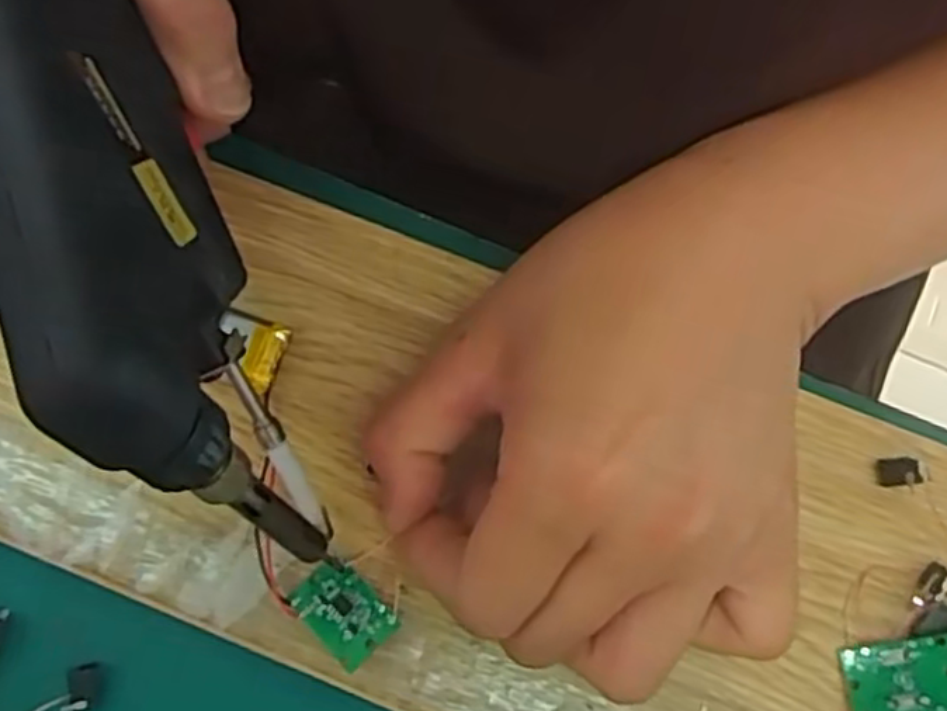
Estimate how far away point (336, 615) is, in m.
0.235
